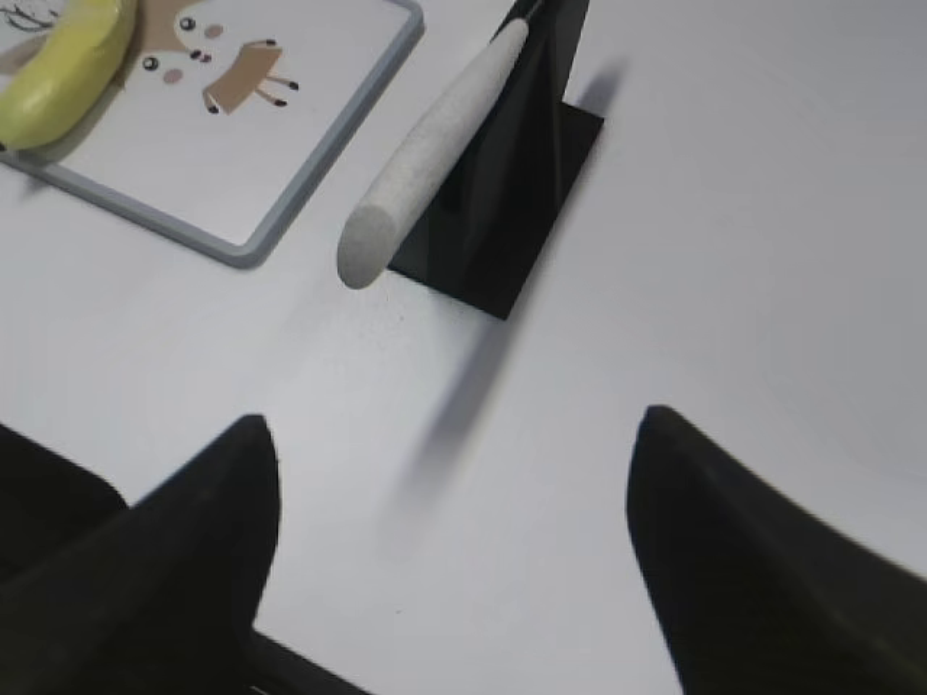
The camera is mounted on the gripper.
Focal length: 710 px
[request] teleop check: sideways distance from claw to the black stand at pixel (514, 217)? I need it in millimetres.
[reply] 37 millimetres to the right
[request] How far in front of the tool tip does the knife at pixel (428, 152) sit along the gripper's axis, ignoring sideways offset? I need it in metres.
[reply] ~0.144 metres
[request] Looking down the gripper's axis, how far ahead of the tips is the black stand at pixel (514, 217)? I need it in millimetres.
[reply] ~289 millimetres
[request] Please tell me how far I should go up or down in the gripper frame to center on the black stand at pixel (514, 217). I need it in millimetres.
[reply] 40 millimetres down
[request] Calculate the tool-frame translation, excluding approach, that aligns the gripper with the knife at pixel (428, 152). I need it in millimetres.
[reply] 8 millimetres to the left, 26 millimetres up
